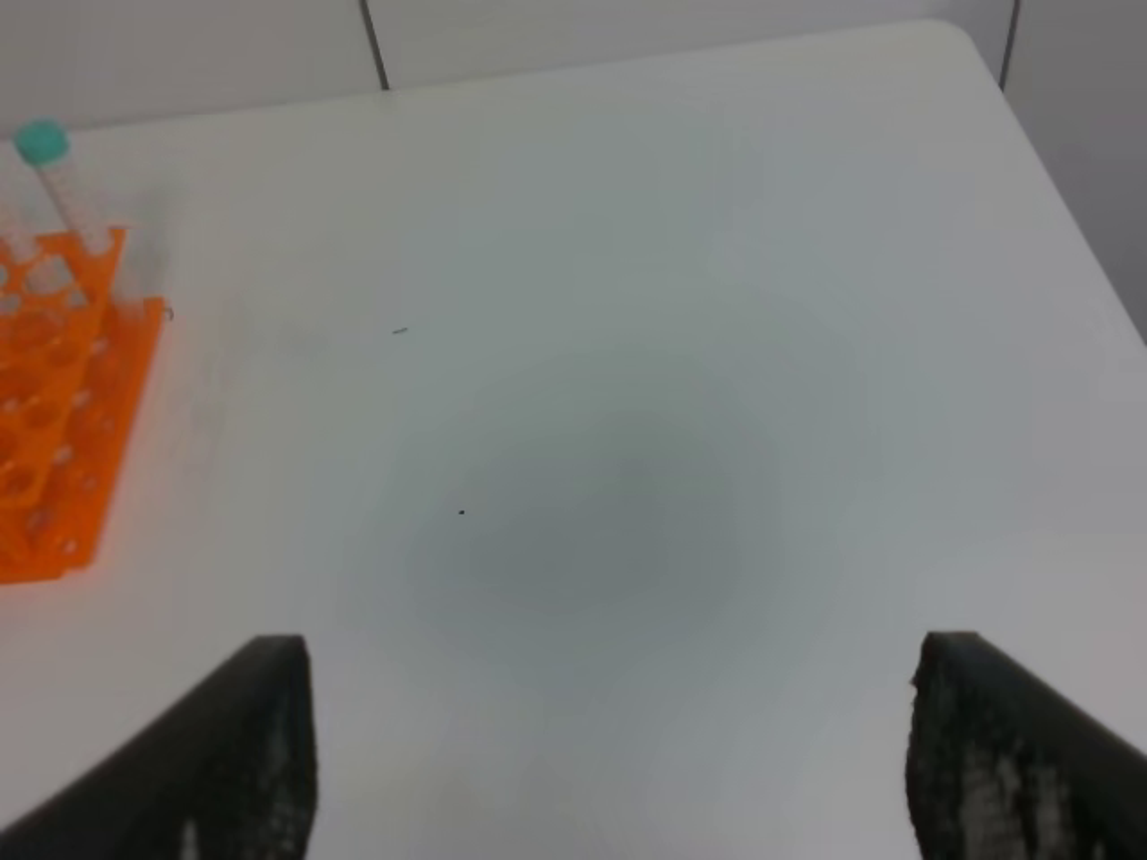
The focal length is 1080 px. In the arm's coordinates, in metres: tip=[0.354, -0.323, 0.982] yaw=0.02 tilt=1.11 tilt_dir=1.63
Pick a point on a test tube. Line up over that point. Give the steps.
Test tube: at (42, 142)
Where the gripper would land: below the image
Offset right in the image ≈ -0.240 m
Offset up in the image ≈ 0.347 m
Image right, in the arm's axes = (cos(yaw), sin(yaw)) = (cos(0.02), sin(0.02)) = (1.000, 0.020)
Image up, in the arm's axes = (-sin(yaw), cos(yaw)) = (-0.020, 1.000)
Move = offset right · image right + offset up · image up = -0.240 · (1.000, 0.020) + 0.347 · (-0.020, 1.000) = (-0.247, 0.342) m
New position = tip + move = (0.354, -0.323) + (-0.247, 0.342) = (0.107, 0.019) m
Distance to move = √((-0.247)² + 0.342²) = 0.422 m
Lined up to begin with (within 0.02 m)? 0.422 ≥ 0.02, so no
